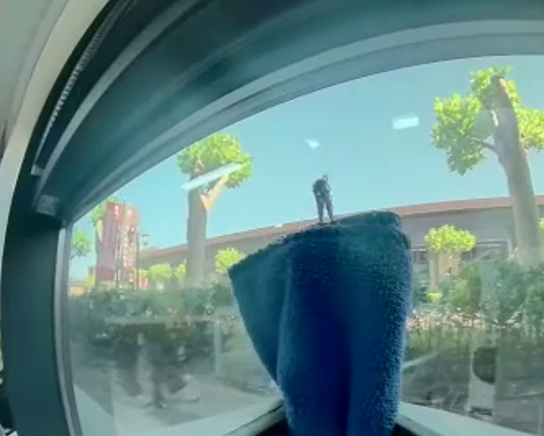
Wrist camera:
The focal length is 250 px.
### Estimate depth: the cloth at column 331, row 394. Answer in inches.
Maybe 2.4 in.

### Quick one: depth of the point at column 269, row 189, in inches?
The camera is 8.8 in from the point at column 269, row 189.

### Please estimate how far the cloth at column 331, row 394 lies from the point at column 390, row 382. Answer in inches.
It's about 0.7 in.

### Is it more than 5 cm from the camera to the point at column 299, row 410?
yes

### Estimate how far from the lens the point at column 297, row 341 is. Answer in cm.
It's 7.3 cm away.

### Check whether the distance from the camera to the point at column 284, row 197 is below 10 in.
yes

